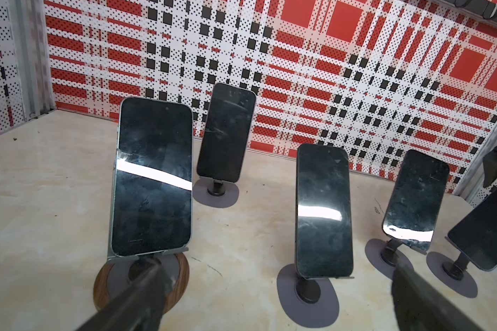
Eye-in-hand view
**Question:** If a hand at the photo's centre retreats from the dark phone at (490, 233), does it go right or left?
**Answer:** left

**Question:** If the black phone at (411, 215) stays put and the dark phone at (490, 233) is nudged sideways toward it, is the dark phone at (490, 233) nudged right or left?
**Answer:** left

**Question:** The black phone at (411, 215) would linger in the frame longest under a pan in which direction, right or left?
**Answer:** right

